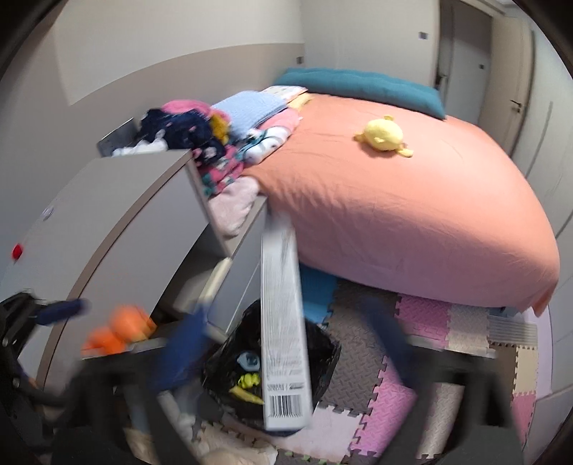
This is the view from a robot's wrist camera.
Compute the depth of the black trash bag at <229, 358> in camera coordinates. Give it in m. Answer: 0.654
Between the yellow plush at <383, 134> and the salmon sheet at <394, 200>, which is further from where the shot was taken? Answer: yellow plush
does the surface at <208, 412> exceed 1 metre in distance from the camera
Answer yes or no. Answer: no
What distance separates the surface at <248, 224> from the camera? Give it in m. Answer: 0.667
Which lies at the greater depth: the surface at <359, 91> or the surface at <344, 400>? Answer: surface at <359, 91>
Check whether the distance from the camera to the surface at <382, 107> exceeds 2 metres. Answer yes or no. Answer: no
how far away is the surface at <406, 145> from the camera in this shot
Give it in m. Answer: 0.871
Estimate the camera's range to the surface at <270, 173>. Give it in m. Answer: 0.745
